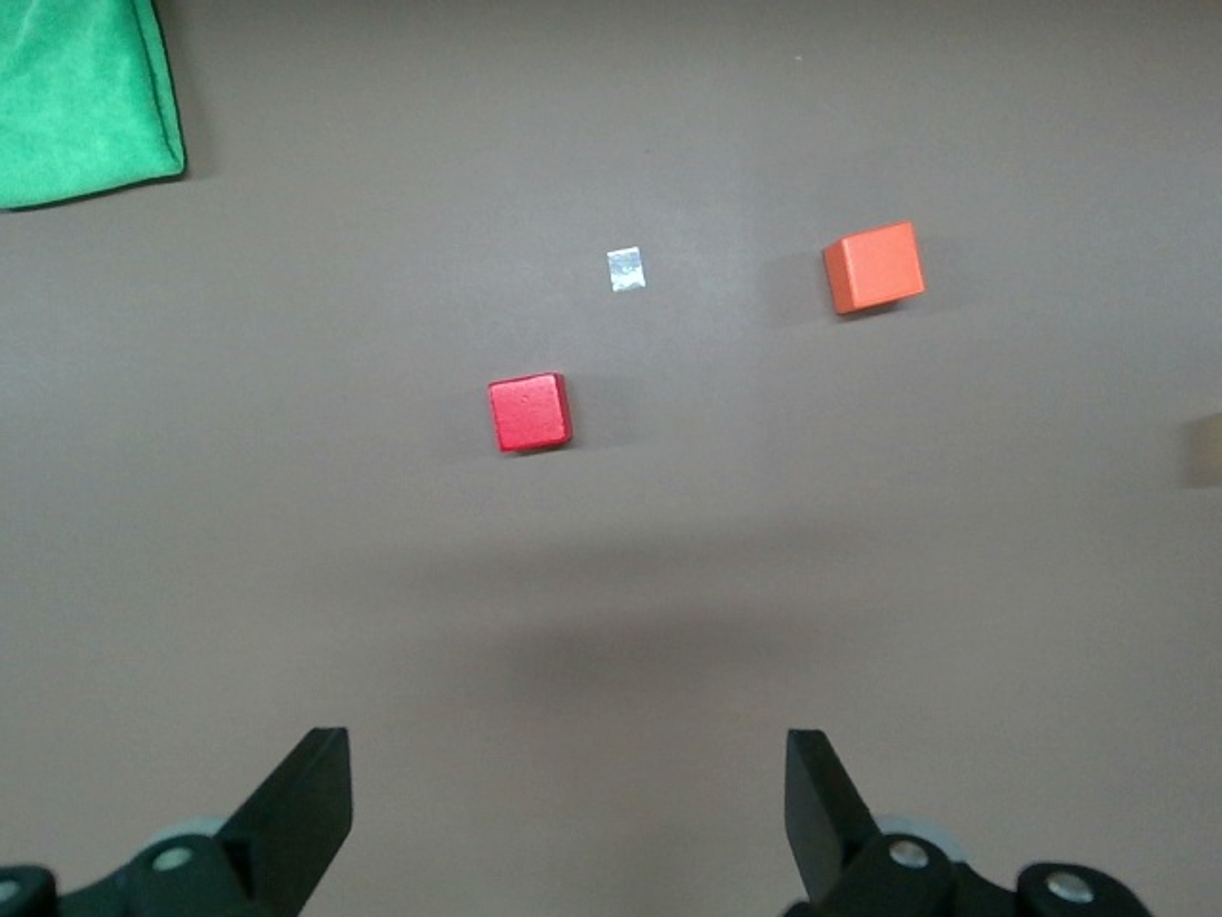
### If this photo is mirrored horizontally, which side of the orange cube at (873, 268) will the red block at (531, 413) be on, left or right?
right

### Going straight to the orange cube at (873, 268) from the red block at (531, 413), does the wrist move toward the image's right or left side?
right

